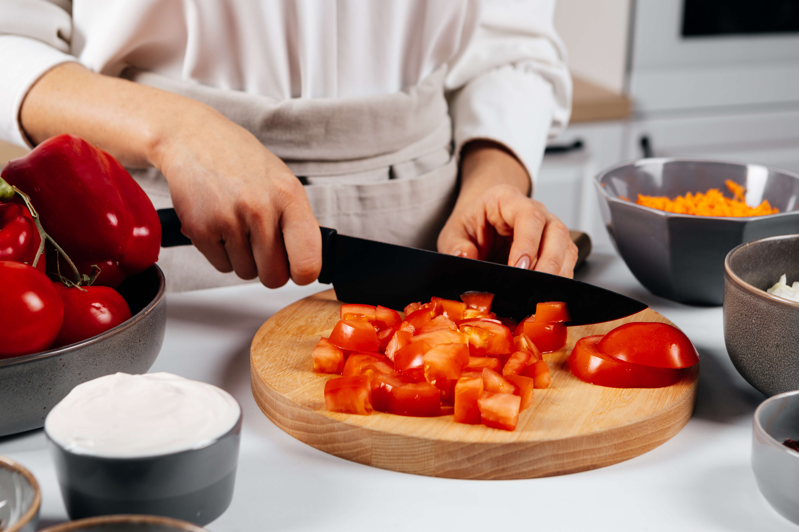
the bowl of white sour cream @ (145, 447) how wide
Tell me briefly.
It's about 3.6 inches across.
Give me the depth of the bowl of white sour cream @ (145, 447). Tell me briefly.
20.4 inches from the camera.
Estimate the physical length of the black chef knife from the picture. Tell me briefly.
around 13.9 inches
